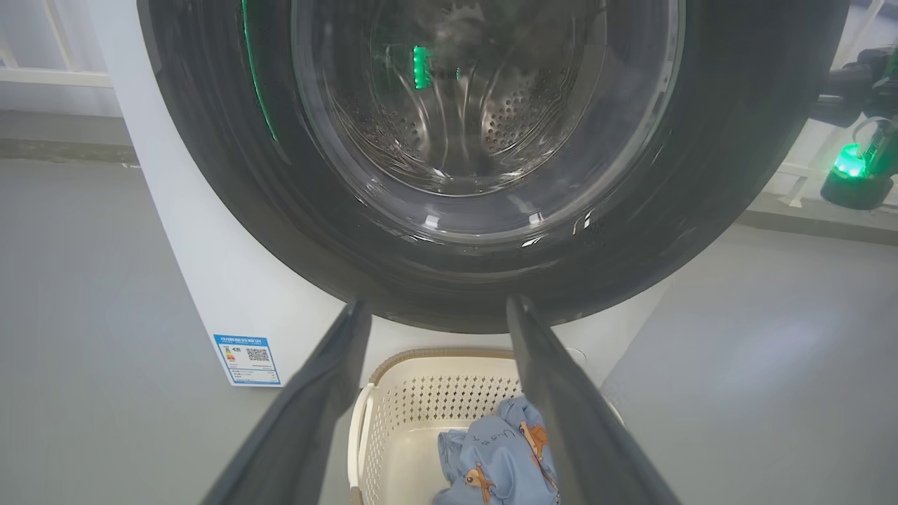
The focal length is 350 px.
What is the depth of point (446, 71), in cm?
31.9
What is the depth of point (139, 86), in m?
0.256
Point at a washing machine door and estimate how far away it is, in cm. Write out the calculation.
Pixel: (736, 141)
Edge pixels: (198, 166), (777, 166)
Span in pixels = 777 - 198 = 579 px
Actual span ≈ 47.1 cm
Depth = focal length × actual span / span in pixels = 350 × 47.1 / 579 = 28.5 cm
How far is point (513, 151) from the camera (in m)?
0.364
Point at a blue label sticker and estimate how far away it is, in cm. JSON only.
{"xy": [247, 359], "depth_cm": 44.8}
